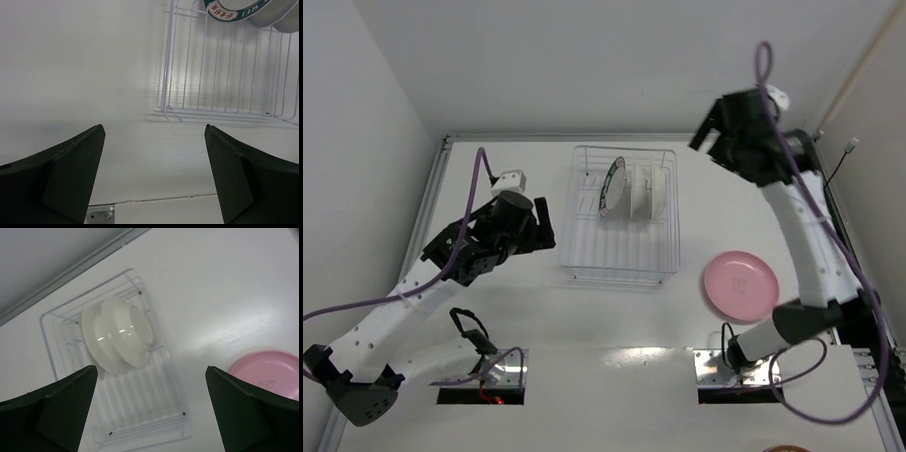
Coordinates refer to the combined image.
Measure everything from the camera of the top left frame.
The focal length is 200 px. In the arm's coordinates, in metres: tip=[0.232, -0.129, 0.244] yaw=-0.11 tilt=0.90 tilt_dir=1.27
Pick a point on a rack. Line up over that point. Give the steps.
Rack: pixel (221, 84)
Going straight down, the gripper lands at: (130, 115)
Offset right in the image ≈ 0.193 m
Offset up in the image ≈ 0.063 m
Image right, in the arm's axes = (cos(yaw), sin(yaw)) = (cos(-0.11), sin(-0.11)) = (0.994, -0.110)
Image up, in the arm's axes = (-sin(yaw), cos(yaw)) = (0.110, 0.994)
Move = offset right * image right + offset up * image up = 0.193 * (0.994, -0.110) + 0.063 * (0.110, 0.994) = (0.199, 0.041) m
Goal = tip + move = (0.232, -0.129) + (0.199, 0.041) = (0.431, -0.088) m
Distance to move = sqrt(0.199^2 + 0.041^2) = 0.203 m
Lined up before the move (within 0.02 m)? 0.203 >= 0.02, so no
